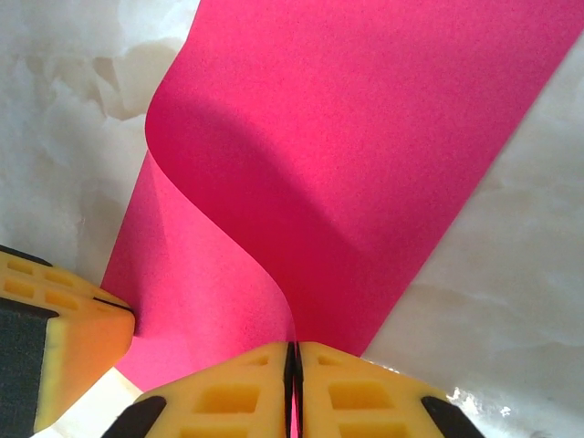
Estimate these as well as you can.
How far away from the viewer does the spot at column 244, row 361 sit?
78 millimeters

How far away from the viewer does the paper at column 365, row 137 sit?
97 millimeters

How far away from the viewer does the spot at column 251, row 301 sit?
117 millimeters

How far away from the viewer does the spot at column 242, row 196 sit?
114 millimeters

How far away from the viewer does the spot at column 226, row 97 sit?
111 millimeters

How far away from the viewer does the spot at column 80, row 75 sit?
131 millimeters

